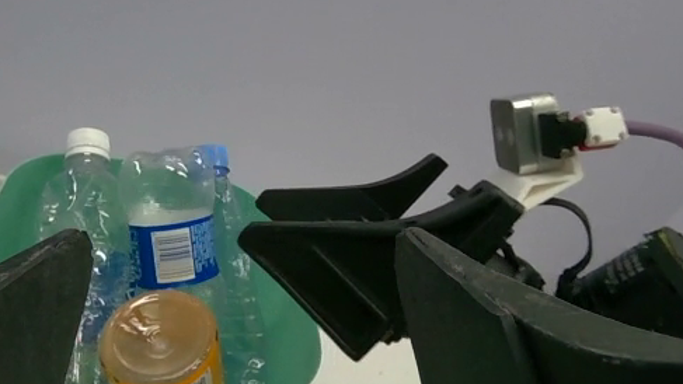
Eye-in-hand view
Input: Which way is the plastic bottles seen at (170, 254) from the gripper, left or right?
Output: Left
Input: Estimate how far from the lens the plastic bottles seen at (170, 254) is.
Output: ~37.5 centimeters
